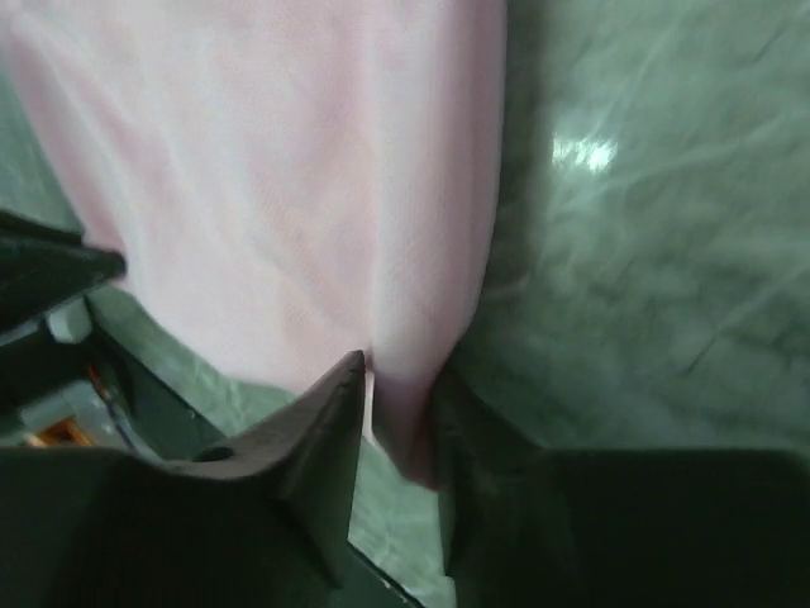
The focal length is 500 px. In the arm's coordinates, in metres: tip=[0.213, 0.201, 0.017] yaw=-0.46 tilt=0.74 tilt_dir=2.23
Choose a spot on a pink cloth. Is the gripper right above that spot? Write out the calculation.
Pink cloth: at (285, 158)
Where the gripper would land: (397, 363)
Gap right in the picture ~ -0.046 m
Gap up in the picture ~ 0.052 m
Picture right, in the arm's axes = (cos(yaw), sin(yaw)) = (cos(-0.46), sin(-0.46)) = (0.896, -0.444)
Picture up, in the arm's axes = (-sin(yaw), cos(yaw)) = (0.444, 0.896)
Move = gap right * picture right + gap up * picture up = -0.046 * (0.896, -0.444) + 0.052 * (0.444, 0.896) = (-0.018, 0.067) m
Goal = tip + move = (0.213, 0.201) + (-0.018, 0.067) = (0.195, 0.268) m
Distance to move = sqrt((-0.018)**2 + 0.067**2) = 0.069 m
Lined up (within 0.02 m)? 0.069 >= 0.02, so no
